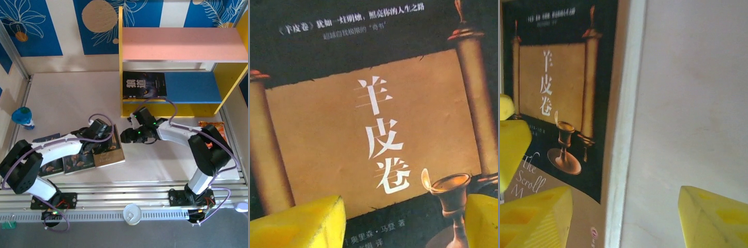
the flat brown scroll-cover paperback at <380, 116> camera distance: 10.9 cm
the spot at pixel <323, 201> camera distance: 8.8 cm
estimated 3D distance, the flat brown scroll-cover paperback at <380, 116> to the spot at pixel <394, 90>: 1.2 cm
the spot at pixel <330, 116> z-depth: 10.5 cm
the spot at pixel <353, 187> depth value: 10.9 cm
